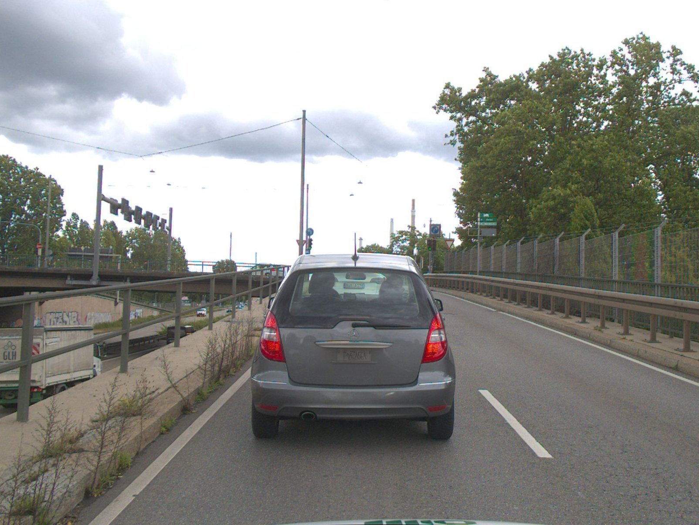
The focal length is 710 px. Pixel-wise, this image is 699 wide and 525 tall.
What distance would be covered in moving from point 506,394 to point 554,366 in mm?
2625

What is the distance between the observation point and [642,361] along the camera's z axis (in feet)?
36.8

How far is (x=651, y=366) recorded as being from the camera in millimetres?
10632

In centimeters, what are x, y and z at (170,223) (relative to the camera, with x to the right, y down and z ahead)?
(-2007, -417, 8009)

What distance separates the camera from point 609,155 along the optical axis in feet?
114

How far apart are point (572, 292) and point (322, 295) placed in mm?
11948

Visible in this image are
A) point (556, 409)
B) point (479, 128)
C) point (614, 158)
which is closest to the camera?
point (556, 409)

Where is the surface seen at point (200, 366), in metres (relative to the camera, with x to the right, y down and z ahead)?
(-1.89, 1.25, 9.04)

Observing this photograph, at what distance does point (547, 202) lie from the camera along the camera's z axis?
3131 centimetres

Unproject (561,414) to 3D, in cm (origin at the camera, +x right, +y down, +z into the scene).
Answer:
(219, 150, 720)

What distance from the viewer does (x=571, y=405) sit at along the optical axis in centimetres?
764

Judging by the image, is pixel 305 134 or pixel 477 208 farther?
pixel 305 134

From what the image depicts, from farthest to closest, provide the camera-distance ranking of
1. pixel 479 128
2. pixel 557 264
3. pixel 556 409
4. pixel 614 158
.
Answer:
pixel 479 128
pixel 614 158
pixel 557 264
pixel 556 409

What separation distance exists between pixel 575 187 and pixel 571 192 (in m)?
0.39

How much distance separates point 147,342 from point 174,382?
7275cm

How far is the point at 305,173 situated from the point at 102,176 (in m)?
16.5

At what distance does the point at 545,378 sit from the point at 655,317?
445cm

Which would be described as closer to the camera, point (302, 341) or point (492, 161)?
point (302, 341)

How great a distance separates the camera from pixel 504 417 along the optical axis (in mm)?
7011

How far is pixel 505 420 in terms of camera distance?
694 cm

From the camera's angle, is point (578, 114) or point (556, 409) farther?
point (578, 114)

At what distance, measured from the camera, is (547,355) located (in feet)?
38.3

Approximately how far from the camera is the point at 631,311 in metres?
14.1
